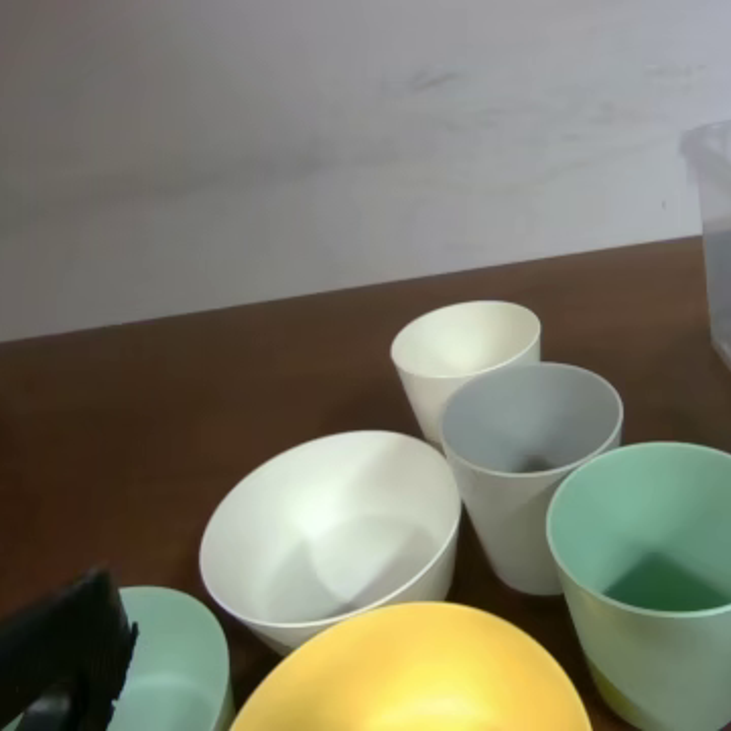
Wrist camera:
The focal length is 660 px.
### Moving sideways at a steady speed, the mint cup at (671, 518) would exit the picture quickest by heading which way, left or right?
right

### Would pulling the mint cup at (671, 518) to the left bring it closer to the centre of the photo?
yes

